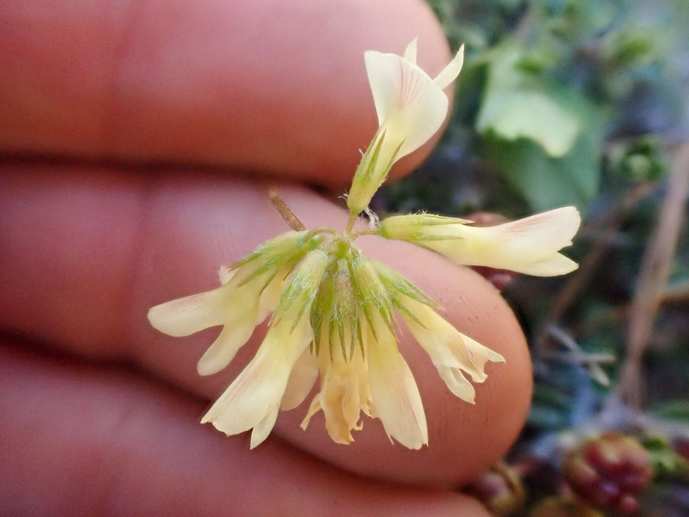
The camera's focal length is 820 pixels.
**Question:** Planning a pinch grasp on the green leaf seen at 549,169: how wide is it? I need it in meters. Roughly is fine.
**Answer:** 0.01 m

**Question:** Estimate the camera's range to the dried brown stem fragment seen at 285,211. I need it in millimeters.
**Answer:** 62 mm

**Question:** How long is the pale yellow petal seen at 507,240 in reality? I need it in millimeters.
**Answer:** 10 mm

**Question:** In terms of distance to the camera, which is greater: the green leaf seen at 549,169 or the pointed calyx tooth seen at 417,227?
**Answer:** The green leaf

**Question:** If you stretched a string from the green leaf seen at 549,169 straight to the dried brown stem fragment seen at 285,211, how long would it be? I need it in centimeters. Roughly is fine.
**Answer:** 3 cm

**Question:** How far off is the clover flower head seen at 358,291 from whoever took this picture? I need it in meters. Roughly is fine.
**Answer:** 0.06 m

